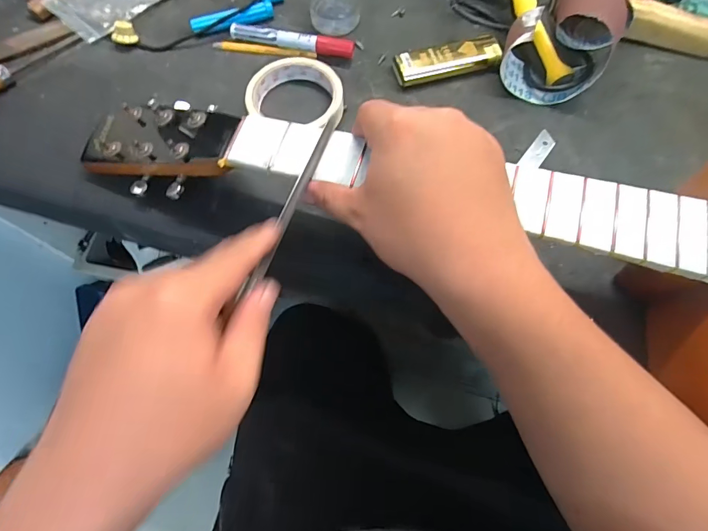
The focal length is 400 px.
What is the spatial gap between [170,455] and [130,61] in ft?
1.37

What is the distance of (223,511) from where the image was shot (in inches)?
16.82

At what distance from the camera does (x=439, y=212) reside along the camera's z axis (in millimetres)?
215

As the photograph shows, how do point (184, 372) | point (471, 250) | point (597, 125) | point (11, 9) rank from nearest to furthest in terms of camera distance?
point (184, 372) < point (471, 250) < point (597, 125) < point (11, 9)

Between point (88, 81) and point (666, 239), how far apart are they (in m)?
0.52

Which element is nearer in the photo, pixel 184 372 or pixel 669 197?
pixel 184 372

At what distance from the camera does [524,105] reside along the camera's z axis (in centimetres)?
40.7

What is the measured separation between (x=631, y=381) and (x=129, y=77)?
504 millimetres

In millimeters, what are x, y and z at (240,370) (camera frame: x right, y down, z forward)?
(-57, 53, 201)

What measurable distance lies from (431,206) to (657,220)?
0.16 metres

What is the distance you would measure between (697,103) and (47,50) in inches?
26.68

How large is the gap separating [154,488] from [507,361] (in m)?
0.19

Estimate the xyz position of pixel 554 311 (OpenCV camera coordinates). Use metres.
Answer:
(0.112, 0.026, 0.219)

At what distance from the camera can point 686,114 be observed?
0.40 metres

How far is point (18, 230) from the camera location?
2.545ft

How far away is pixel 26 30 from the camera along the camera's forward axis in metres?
0.44

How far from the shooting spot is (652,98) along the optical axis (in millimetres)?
411

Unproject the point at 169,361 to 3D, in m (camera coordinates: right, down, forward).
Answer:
(-0.083, 0.043, 0.179)

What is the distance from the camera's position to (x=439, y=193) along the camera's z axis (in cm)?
21.5

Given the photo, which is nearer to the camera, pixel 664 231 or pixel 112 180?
pixel 664 231

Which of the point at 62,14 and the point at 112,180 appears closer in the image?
the point at 112,180

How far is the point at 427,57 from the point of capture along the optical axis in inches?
16.02

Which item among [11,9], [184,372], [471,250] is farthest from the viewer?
[11,9]
